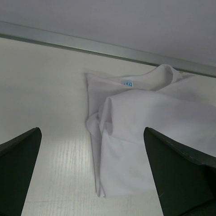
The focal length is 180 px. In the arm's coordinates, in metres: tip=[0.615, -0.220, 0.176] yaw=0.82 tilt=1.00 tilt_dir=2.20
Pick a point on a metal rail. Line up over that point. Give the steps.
Metal rail: pixel (38, 36)
Going straight down, the gripper lands at: (66, 128)
Gap right in the picture ≈ -0.050 m
Gap up in the picture ≈ 0.157 m
Picture right, in the arm's axes = (cos(yaw), sin(yaw)) = (cos(0.82), sin(0.82)) = (0.682, 0.731)
Picture up, in the arm's axes = (-sin(yaw), cos(yaw)) = (-0.731, 0.682)
Move = gap right × picture right + gap up × picture up = -0.050 × (0.682, 0.731) + 0.157 × (-0.731, 0.682) = (-0.149, 0.071) m
New position = tip + move = (0.615, -0.220) + (-0.149, 0.071) = (0.466, -0.149) m
Distance to move = √((-0.149)² + 0.071²) = 0.165 m
Lined up before the move (within 0.02 m)? 0.165 ≥ 0.02, so no
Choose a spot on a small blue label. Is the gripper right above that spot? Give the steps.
Small blue label: pixel (128, 83)
Going straight down, the gripper lands at: (66, 128)
Gap right in the picture ≈ 0.115 m
Gap up in the picture ≈ 0.084 m
Picture right, in the arm's axes = (cos(yaw), sin(yaw)) = (cos(0.82), sin(0.82)) = (0.682, 0.731)
Picture up, in the arm's axes = (-sin(yaw), cos(yaw)) = (-0.731, 0.682)
Move = gap right × picture right + gap up × picture up = 0.115 × (0.682, 0.731) + 0.084 × (-0.731, 0.682) = (0.017, 0.141) m
New position = tip + move = (0.615, -0.220) + (0.017, 0.141) = (0.632, -0.079) m
Distance to move = √(0.017² + 0.141²) = 0.142 m
Lined up (within 0.02 m)? 0.142 ≥ 0.02, so no
